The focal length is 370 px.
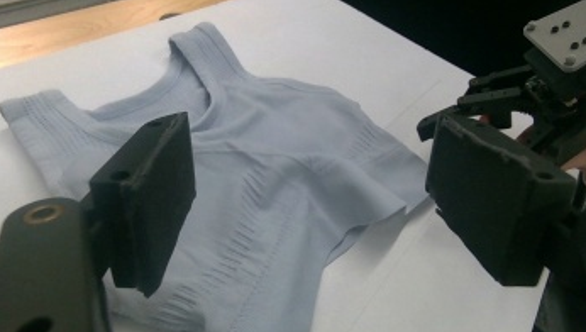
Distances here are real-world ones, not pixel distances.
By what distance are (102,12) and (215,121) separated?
26.3cm

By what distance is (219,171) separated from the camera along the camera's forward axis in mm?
323

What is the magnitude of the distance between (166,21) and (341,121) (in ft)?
0.845

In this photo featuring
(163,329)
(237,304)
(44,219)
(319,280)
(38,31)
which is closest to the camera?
(44,219)

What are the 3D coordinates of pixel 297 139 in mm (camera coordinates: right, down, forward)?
(4, -26, 373)

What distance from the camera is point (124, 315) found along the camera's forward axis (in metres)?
0.228

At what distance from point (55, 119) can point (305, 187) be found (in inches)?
8.87

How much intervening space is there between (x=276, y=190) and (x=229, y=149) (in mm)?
59

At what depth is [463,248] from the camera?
1.077 ft

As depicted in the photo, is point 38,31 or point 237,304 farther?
point 38,31

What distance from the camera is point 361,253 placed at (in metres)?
0.301

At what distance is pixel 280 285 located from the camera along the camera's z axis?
0.267 meters

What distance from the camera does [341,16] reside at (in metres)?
0.568

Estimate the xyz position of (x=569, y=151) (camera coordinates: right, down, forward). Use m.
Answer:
(0.208, -0.011, 0.277)

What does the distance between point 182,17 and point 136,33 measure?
6.9 cm

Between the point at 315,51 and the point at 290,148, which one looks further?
the point at 315,51

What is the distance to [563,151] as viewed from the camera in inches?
10.79

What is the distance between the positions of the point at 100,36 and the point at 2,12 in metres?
1.440

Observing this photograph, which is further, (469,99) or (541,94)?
(469,99)

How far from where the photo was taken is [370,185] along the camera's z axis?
0.320m

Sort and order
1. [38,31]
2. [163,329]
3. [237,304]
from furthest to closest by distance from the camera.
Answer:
[38,31], [237,304], [163,329]

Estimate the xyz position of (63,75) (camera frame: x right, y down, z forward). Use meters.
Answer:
(-0.228, -0.090, 0.361)

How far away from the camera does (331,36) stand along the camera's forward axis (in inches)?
20.56
